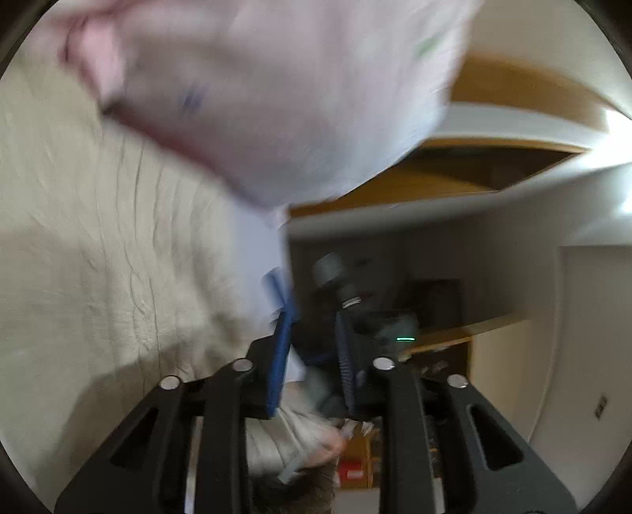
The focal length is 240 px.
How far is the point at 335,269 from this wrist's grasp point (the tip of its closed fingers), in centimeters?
7.5

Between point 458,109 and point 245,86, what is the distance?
614mm

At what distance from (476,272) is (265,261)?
7.873ft

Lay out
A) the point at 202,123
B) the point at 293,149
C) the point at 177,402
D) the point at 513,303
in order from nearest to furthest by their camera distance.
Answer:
the point at 177,402
the point at 202,123
the point at 293,149
the point at 513,303

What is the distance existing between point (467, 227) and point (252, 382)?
249.7 cm

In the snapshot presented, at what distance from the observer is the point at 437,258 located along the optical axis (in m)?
2.341

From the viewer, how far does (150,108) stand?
11.1 centimetres

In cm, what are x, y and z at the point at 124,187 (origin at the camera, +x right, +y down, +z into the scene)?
(-12.8, -4.8, 12.1)

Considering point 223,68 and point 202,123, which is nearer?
point 223,68

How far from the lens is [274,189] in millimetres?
323

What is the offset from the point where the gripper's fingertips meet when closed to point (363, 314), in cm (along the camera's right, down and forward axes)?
(3.7, 0.8, 5.5)

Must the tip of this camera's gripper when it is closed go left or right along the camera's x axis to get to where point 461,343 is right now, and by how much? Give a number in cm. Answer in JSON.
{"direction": "right", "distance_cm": 119.7}

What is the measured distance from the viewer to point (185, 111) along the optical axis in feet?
0.420

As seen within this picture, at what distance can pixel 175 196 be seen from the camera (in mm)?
188

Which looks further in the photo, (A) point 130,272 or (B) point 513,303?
(B) point 513,303

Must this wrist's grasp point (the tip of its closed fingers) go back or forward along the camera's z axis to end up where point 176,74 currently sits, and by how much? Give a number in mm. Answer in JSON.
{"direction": "back", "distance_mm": 35}

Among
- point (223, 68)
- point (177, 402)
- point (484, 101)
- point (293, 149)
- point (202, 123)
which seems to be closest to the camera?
point (177, 402)

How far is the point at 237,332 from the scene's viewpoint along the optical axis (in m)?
0.272

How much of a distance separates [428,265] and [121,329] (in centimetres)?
262.1

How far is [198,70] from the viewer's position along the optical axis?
99 millimetres

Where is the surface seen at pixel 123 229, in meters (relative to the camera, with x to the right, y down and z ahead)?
(-0.124, -0.019, 0.121)

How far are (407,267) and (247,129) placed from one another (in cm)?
253.1

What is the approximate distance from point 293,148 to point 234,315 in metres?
0.195

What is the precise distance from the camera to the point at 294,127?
187 millimetres

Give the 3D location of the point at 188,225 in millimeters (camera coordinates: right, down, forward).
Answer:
(-121, -32, 209)

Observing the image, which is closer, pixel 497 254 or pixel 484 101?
pixel 484 101

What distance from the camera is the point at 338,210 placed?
163.7 cm
